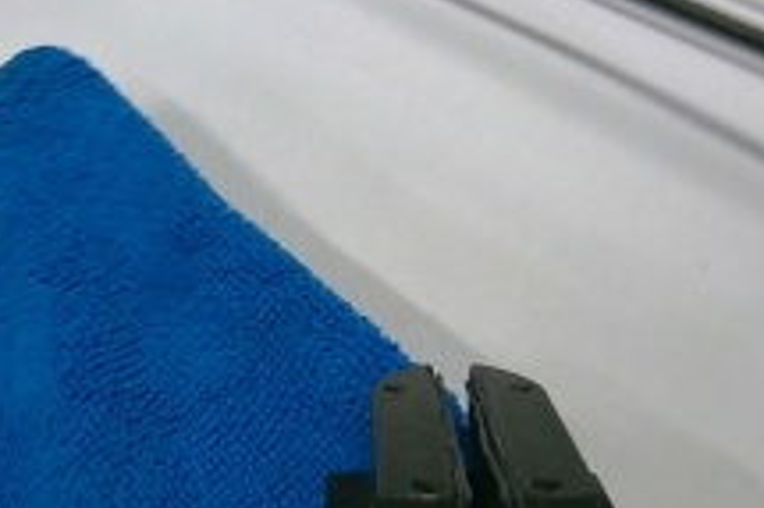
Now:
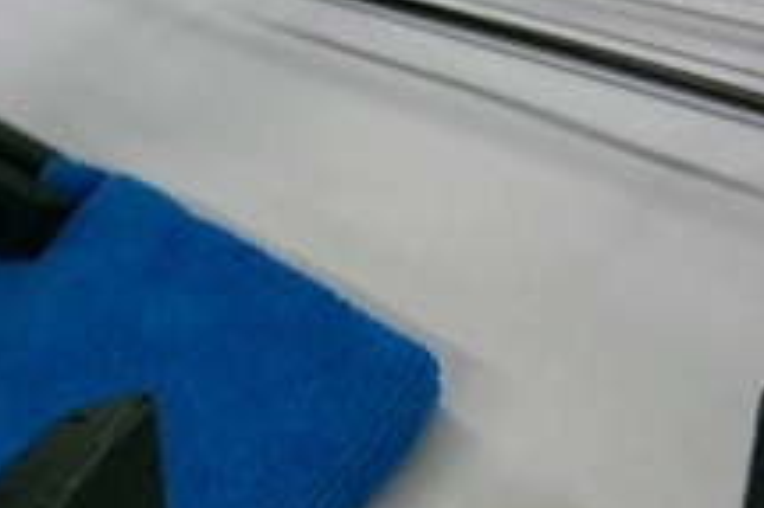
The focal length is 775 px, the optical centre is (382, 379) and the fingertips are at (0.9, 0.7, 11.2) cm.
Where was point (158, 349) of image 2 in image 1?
[157, 405]
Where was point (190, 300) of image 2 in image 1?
[205, 334]
